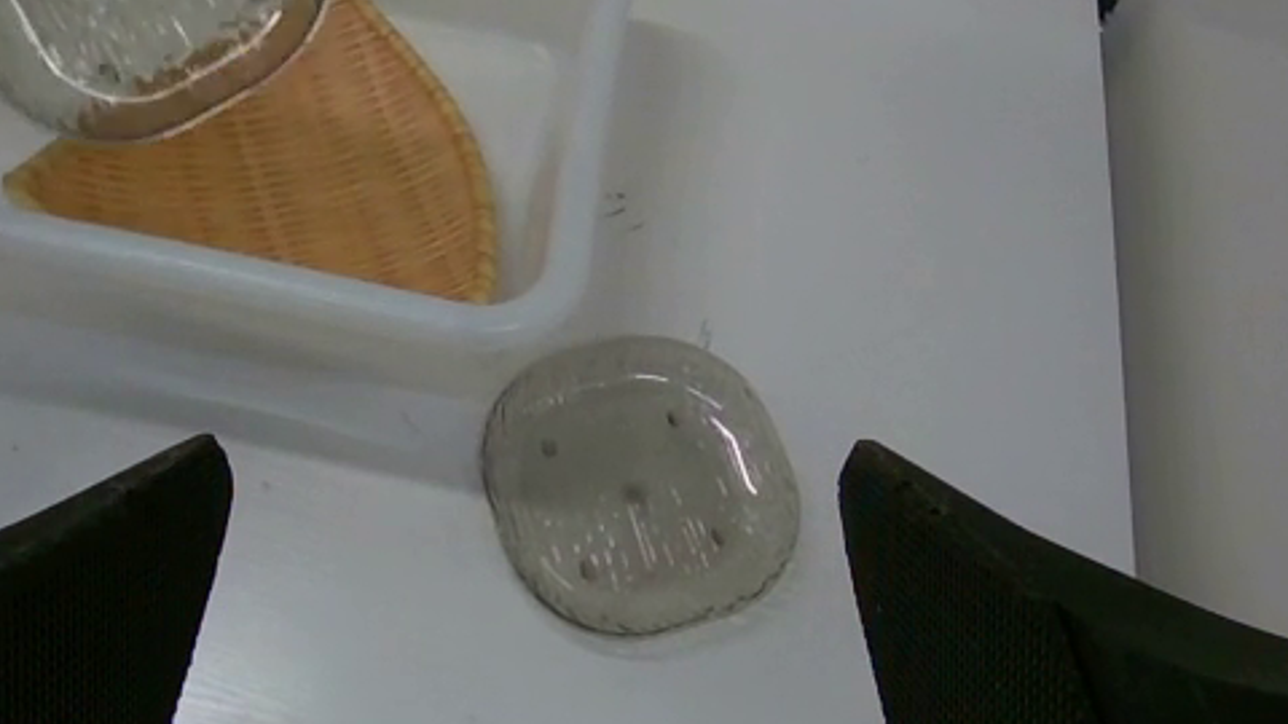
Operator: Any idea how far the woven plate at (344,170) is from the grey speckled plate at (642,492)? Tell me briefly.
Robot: Somewhere around 23.1 centimeters.
